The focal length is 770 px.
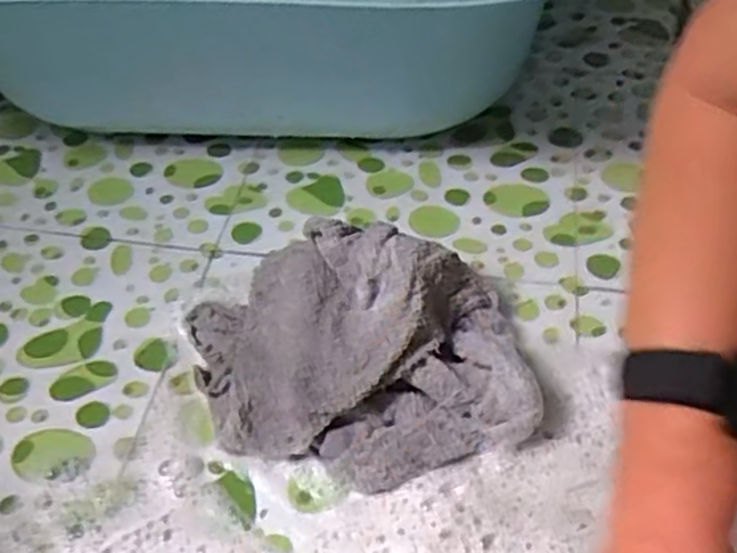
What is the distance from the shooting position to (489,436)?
1.659 ft

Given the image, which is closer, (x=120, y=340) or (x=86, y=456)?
(x=86, y=456)

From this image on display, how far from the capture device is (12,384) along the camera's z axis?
560 millimetres

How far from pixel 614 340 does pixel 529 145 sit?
0.780 feet

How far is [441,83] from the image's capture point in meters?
0.698

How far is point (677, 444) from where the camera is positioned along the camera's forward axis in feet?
1.109

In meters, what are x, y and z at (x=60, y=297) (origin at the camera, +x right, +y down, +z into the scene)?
(-0.250, 0.017, 0.617)

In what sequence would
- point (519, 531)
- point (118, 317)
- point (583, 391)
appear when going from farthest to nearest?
point (118, 317) → point (583, 391) → point (519, 531)

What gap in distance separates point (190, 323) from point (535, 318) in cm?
26.3

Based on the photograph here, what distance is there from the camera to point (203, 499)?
1.637 feet

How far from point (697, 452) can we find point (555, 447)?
0.186 m

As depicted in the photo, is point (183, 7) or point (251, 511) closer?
point (251, 511)

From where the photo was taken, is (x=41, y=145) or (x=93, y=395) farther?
(x=41, y=145)

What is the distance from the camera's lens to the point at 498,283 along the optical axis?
0.619 meters

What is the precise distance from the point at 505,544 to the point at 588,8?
0.625 m

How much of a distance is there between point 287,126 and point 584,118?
29.1 cm

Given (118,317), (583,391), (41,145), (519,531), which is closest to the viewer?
(519,531)

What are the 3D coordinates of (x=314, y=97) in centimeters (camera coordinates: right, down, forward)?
(-4.7, -15.4, 66.3)

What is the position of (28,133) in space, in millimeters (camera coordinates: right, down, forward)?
(-335, -141, 750)

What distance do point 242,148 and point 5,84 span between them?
0.705ft

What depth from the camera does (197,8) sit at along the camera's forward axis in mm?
553

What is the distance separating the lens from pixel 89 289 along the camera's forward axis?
625 millimetres

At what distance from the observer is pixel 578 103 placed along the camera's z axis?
0.773 m
